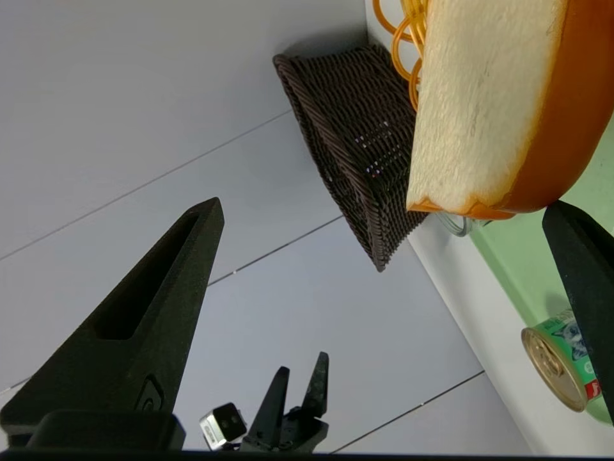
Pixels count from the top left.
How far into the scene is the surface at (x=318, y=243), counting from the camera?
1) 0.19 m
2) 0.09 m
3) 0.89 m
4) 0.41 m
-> 3)
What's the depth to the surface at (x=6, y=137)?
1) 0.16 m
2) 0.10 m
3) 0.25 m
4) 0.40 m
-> 4)
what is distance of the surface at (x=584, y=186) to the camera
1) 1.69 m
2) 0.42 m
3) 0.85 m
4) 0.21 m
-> 4)
